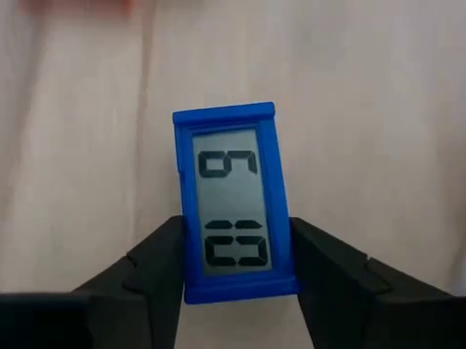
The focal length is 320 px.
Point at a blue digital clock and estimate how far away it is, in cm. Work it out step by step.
Position in the image: (239, 268)
Edges: (222, 108), (241, 299)
Span in pixels = sqrt((241 - 222)^2 + (299 - 108)^2) = 192 px
Physical span: about 6.0 cm
Distance = focal length * physical span / span in pixels = 320 * 6.0 / 192 = 10.0 cm
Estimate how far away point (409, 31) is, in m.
0.181
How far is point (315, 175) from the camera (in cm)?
14.6
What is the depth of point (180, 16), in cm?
16.3
